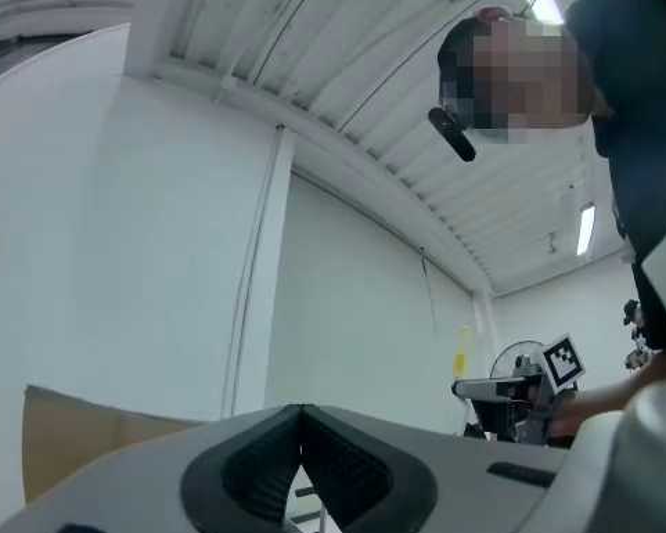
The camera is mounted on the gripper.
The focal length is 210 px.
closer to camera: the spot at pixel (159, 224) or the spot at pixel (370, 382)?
The spot at pixel (159, 224).
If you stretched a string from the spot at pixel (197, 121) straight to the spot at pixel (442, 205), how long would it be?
About 2.673 m.
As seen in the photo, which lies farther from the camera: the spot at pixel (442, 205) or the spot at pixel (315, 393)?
The spot at pixel (442, 205).
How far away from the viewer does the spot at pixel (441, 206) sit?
About 2.589 m.
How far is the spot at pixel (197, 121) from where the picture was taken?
About 0.952 m.
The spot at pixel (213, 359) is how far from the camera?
About 0.535 m.
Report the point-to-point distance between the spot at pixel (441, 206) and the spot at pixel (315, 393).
About 2.626 m.
